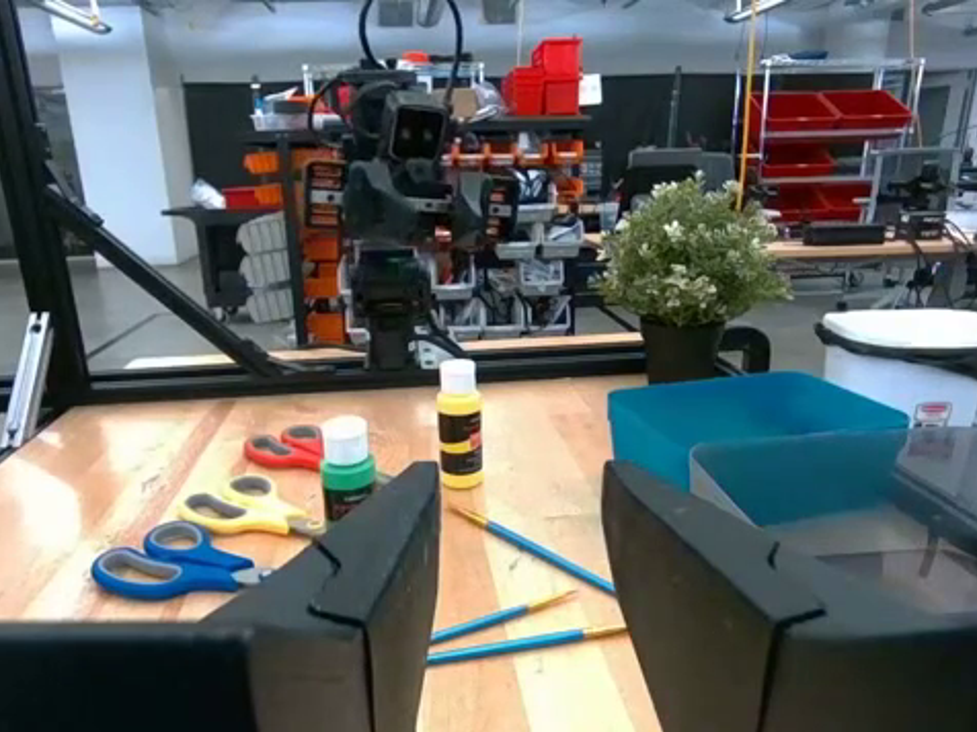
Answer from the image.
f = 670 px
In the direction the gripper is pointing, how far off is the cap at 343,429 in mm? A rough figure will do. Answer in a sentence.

The axial distance from the jaws to the cap at 343,429 is 261 millimeters.

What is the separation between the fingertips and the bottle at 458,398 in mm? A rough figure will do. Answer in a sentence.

The gap between the jaw tips and the bottle at 458,398 is about 390 millimeters.

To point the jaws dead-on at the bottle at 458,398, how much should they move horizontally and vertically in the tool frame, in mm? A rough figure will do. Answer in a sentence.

To center the bottle at 458,398 on the tool axis, the gripper moves 9 millimeters to the left and 136 millimeters down.

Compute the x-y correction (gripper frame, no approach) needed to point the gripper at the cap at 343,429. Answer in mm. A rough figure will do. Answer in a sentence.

In the gripper frame, pointing the fingers straight at the cap at 343,429 calls for a shift of 77 millimeters to the left and 113 millimeters down.

